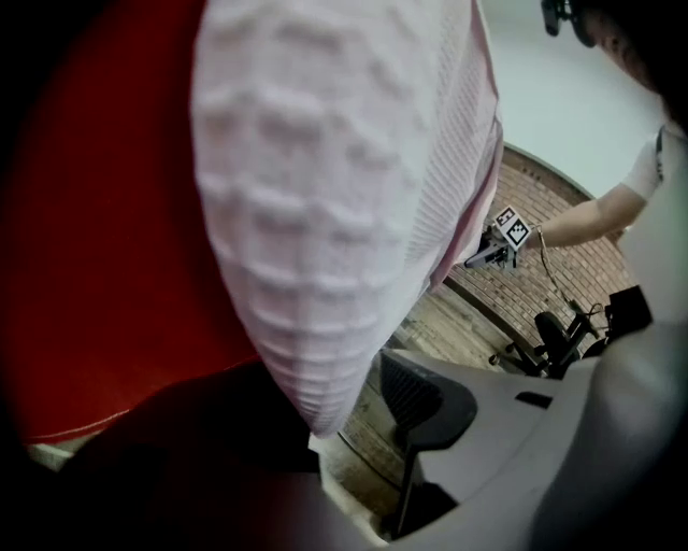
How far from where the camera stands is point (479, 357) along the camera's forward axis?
0.885m

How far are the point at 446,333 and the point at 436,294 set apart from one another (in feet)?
1.384

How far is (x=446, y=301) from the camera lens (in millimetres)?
1275

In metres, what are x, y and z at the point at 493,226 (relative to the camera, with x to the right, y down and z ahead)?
(0.396, -0.126, 0.347)

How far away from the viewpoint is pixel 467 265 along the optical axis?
1.274 feet

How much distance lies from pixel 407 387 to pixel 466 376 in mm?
28

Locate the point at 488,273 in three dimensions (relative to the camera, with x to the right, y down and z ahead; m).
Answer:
(1.294, 0.012, 1.230)

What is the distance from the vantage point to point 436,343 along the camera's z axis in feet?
2.869

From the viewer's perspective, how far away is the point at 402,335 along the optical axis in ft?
2.805

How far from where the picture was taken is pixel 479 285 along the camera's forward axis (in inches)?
51.09

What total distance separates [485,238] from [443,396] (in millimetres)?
504

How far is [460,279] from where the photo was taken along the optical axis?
1.416 metres

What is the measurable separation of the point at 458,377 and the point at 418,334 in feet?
3.191

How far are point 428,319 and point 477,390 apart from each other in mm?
1135

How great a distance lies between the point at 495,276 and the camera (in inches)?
46.93

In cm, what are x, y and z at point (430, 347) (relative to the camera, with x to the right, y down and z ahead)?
(47.8, 43.4, 84.1)

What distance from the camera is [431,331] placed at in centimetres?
93.9
